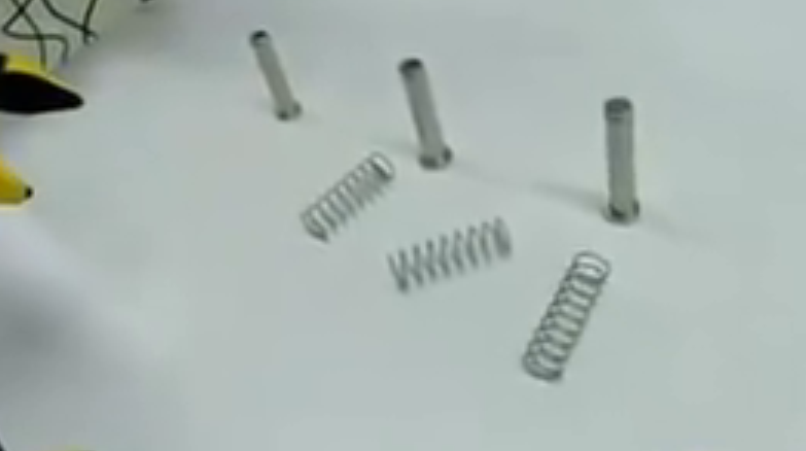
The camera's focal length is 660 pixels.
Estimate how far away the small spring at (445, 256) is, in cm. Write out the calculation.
Actual size ≈ 5.3 cm
Edges: (392, 272), (507, 238)
Apparent size = sqrt((507 - 392)^2 + (272 - 238)^2) = 120 px
Depth = focal length * actual size / apparent size = 660 * 5.3 / 120 = 29.1 cm
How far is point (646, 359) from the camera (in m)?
0.22
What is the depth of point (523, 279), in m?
0.26
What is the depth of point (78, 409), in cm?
27.3
